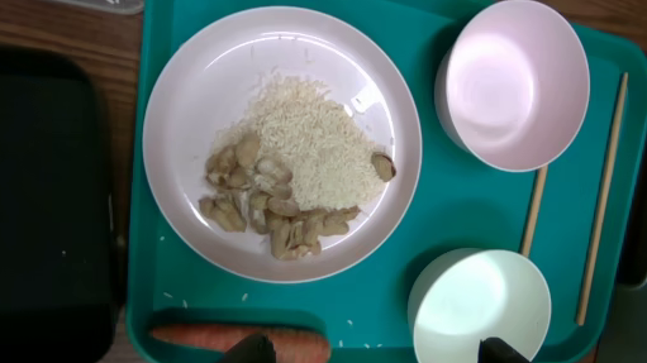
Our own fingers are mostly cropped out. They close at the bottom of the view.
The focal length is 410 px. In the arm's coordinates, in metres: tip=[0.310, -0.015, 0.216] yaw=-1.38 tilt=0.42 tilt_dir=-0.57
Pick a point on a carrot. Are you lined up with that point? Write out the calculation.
Carrot: at (301, 345)
Going straight down, the gripper lands at: (290, 213)
Error right in the image ~ 0.006 m
Error up in the image ~ -0.100 m
Image right, in the arm's axes = (cos(yaw), sin(yaw)) = (cos(-1.38), sin(-1.38)) = (0.190, -0.982)
Image up, in the arm's axes = (-sin(yaw), cos(yaw)) = (0.982, 0.190)
Move = error right * image right + error up * image up = 0.006 * (0.190, -0.982) + (-0.100) * (0.982, 0.190) = (-0.097, -0.025) m
Target = tip + move = (0.310, -0.015) + (-0.097, -0.025) = (0.213, -0.040) m
Length of the move = sqrt((-0.097)**2 + (-0.025)**2) = 0.100 m
Lined up (within 0.02 m)? 0.100 >= 0.02, so no
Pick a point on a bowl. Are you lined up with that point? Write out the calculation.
Bowl: at (512, 81)
Going straight down, the gripper lands at: (290, 213)
Error right in the image ~ 0.182 m
Error up in the image ~ 0.099 m
Image right, in the arm's axes = (cos(yaw), sin(yaw)) = (cos(-1.38), sin(-1.38)) = (0.190, -0.982)
Image up, in the arm's axes = (-sin(yaw), cos(yaw)) = (0.982, 0.190)
Move = error right * image right + error up * image up = 0.182 * (0.190, -0.982) + 0.099 * (0.982, 0.190) = (0.132, -0.160) m
Target = tip + move = (0.310, -0.015) + (0.132, -0.160) = (0.442, -0.175) m
Length of the move = sqrt(0.132**2 + (-0.160)**2) = 0.207 m
Lined up (within 0.02 m)? 0.207 >= 0.02, so no
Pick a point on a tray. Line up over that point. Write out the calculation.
Tray: at (467, 213)
Going straight down, the gripper lands at: (290, 213)
Error right in the image ~ 0.149 m
Error up in the image ~ -0.009 m
Image right, in the arm's axes = (cos(yaw), sin(yaw)) = (cos(-1.38), sin(-1.38)) = (0.190, -0.982)
Image up, in the arm's axes = (-sin(yaw), cos(yaw)) = (0.982, 0.190)
Move = error right * image right + error up * image up = 0.149 * (0.190, -0.982) + (-0.009) * (0.982, 0.190) = (0.019, -0.148) m
Target = tip + move = (0.310, -0.015) + (0.019, -0.148) = (0.329, -0.163) m
Length of the move = sqrt(0.019**2 + (-0.148)**2) = 0.149 m
Lined up before the move (within 0.02 m)? 0.149 >= 0.02, so no
